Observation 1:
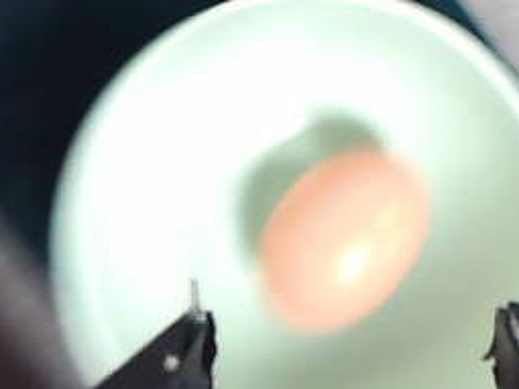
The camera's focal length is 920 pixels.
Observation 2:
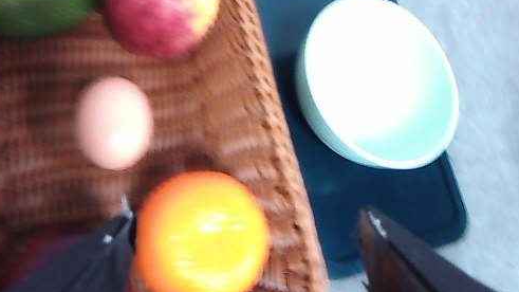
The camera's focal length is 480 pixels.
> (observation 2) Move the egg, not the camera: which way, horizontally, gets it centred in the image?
Right.
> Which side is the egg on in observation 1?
Right.
